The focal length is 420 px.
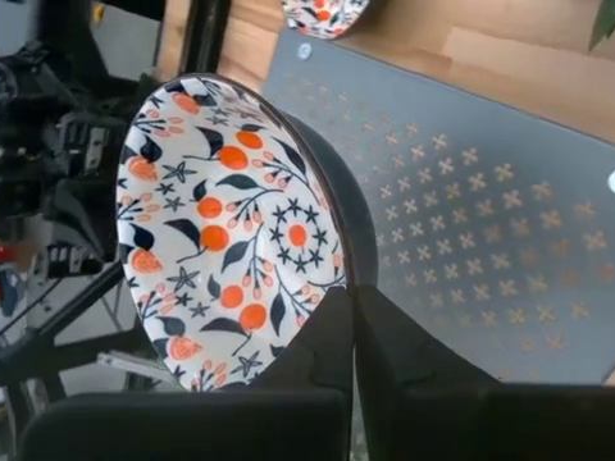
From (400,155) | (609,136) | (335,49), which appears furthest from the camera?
(609,136)

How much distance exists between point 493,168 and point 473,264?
40 mm

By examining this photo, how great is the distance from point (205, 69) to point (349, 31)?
24.3 centimetres

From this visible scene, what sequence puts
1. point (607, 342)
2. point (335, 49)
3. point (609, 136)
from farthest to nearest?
point (609, 136), point (335, 49), point (607, 342)

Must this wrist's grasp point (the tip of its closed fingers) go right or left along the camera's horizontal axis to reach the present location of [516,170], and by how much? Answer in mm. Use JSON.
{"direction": "right", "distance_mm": 69}

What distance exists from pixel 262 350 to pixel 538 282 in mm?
110

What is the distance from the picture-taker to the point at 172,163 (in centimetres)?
16.8

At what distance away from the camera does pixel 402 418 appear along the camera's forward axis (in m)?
0.064

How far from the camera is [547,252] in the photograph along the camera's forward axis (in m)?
0.153

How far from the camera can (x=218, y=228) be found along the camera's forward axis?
0.182m

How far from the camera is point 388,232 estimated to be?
0.205 m

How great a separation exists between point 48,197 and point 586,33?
17.94 inches

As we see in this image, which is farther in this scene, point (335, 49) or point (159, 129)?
point (335, 49)

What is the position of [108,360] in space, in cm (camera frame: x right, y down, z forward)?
(-33.1, 21.6, 68.8)

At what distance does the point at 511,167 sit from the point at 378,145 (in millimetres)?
67

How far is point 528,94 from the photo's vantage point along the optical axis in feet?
0.970

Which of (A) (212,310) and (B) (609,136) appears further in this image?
(B) (609,136)

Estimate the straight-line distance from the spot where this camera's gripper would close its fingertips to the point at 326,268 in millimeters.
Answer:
47

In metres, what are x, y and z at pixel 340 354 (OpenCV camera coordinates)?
(0.005, 0.020, 0.069)

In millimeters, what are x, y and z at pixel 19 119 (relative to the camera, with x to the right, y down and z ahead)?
(-301, -116, 436)

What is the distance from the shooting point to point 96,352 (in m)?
0.684

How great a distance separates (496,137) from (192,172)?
12.3 cm

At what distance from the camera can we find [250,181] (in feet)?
0.565

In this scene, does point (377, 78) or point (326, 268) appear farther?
point (377, 78)

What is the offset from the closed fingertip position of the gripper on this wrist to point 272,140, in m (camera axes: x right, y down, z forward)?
(-0.025, -0.053, 0.048)

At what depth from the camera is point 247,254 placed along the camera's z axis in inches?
7.10

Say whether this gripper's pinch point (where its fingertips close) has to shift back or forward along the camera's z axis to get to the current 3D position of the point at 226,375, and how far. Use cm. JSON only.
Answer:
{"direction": "forward", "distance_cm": 5.1}
